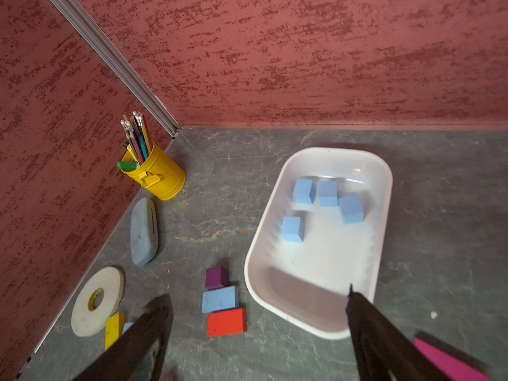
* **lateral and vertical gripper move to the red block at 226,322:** 0.049 meters to the left, 0.230 meters down
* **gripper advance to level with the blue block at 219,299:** 0.171 meters
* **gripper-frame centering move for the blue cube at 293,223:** 0.057 meters to the right, 0.115 meters down
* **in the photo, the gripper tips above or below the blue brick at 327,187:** below
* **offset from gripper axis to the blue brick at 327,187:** 0.115 meters to the right, 0.071 meters down
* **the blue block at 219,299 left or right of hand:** left
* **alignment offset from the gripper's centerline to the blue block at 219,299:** 0.062 meters to the left, 0.220 meters down
